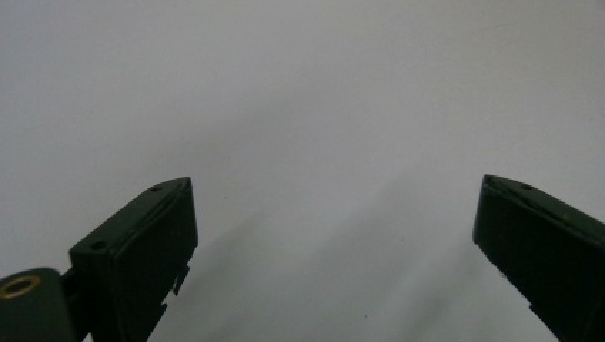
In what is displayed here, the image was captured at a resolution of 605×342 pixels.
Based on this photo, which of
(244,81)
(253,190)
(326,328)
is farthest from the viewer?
(244,81)

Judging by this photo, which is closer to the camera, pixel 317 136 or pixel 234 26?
pixel 317 136

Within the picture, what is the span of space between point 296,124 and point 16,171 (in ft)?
0.415

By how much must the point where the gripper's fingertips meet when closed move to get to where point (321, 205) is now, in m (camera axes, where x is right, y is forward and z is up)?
(-0.001, 0.018, -0.007)

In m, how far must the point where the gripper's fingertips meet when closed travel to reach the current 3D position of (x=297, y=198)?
0.023

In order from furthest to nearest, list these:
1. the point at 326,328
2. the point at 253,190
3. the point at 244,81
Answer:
the point at 244,81, the point at 253,190, the point at 326,328

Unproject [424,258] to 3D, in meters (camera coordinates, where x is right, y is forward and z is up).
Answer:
(0.048, 0.122, -0.035)

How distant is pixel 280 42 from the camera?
0.183 m

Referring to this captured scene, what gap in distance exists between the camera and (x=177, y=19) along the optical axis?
18.8 cm

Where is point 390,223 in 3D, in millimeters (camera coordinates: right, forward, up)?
(37, 129, -22)

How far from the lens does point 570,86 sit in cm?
17.2

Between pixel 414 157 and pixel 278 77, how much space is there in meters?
0.082

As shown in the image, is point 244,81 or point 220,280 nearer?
point 220,280

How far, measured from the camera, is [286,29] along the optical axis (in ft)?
0.619

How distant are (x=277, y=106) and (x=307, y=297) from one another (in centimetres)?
9.2

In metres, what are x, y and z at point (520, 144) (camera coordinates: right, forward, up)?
(0.106, 0.151, 0.013)

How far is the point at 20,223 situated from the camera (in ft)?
0.409

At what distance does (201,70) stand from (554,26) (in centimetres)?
22.5

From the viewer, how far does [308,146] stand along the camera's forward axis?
0.146 m

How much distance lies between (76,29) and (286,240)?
0.178 meters

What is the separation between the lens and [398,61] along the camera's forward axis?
17.8cm

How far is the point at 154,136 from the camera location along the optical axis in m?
0.147

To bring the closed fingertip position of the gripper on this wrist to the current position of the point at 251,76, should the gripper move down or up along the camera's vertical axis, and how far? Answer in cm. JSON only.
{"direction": "up", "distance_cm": 5.9}

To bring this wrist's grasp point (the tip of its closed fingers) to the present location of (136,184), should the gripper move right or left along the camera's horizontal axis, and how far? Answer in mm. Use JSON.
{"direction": "left", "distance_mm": 82}

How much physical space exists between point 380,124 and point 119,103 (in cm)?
13.2

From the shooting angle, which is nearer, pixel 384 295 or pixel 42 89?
pixel 384 295

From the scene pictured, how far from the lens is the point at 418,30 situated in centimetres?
19.3
